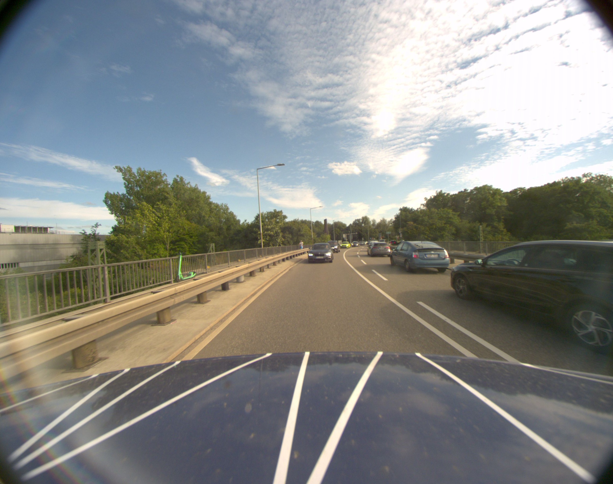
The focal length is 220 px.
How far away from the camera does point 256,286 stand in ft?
25.9

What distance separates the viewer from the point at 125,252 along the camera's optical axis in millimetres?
36486

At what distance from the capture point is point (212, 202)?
72264 mm

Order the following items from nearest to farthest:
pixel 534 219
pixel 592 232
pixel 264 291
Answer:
pixel 264 291 → pixel 592 232 → pixel 534 219

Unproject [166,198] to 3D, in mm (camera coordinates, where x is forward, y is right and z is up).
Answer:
(61569, -40280, 13168)

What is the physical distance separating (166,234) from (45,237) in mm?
68098

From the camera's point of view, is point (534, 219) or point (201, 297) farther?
point (534, 219)

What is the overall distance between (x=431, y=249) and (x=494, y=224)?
6770 cm

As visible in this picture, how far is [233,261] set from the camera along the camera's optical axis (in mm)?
13614

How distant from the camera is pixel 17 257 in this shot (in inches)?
2558

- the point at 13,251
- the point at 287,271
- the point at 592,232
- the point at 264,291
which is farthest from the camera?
the point at 13,251

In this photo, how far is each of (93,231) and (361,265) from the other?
78.5 m

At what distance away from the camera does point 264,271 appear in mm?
11365

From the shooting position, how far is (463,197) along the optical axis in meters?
66.8

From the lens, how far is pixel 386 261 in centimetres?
1642

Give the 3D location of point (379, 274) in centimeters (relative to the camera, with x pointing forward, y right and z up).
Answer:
(1042, 350, -145)

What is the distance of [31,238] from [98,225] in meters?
29.4

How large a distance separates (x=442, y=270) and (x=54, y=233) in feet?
369

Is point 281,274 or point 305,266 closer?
point 281,274

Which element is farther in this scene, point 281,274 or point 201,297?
point 281,274

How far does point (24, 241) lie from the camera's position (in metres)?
66.4

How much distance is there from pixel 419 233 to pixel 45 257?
114898 mm

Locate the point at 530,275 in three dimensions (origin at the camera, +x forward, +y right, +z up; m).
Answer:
(3.78, 3.91, -0.54)
